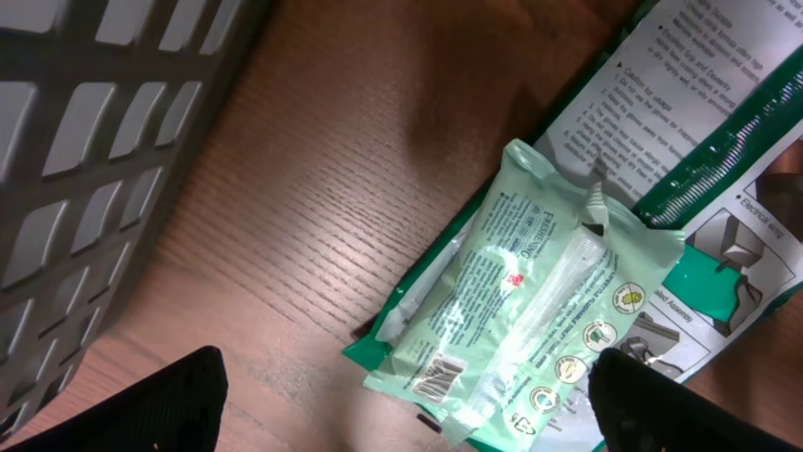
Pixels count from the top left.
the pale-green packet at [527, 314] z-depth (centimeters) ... 16.6
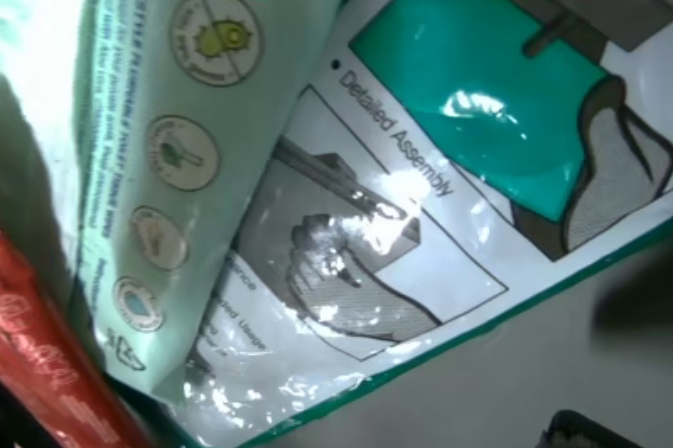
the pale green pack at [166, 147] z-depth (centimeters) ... 8.7
